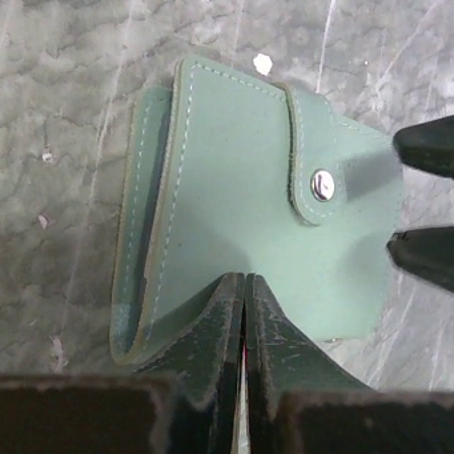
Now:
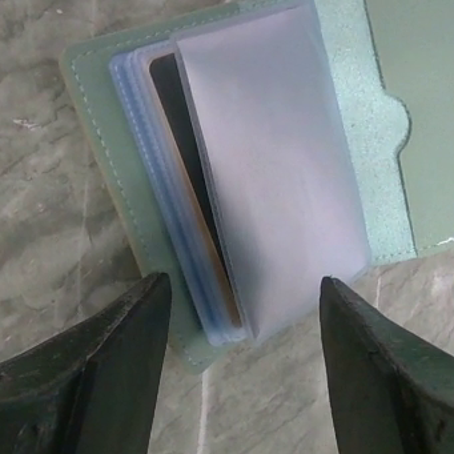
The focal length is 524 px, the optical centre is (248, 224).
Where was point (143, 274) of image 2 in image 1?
hidden
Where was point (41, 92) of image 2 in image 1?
out of view
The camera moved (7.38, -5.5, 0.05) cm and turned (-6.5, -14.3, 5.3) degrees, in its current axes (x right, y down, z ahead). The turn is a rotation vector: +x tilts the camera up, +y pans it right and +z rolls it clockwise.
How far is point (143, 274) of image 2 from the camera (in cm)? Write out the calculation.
Match in image 1: hidden, so can't triangulate
Depth by eye ~ 15.7 cm
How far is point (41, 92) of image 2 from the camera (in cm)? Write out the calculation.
Match in image 1: out of view, so can't triangulate
Depth by eye ~ 13.8 cm
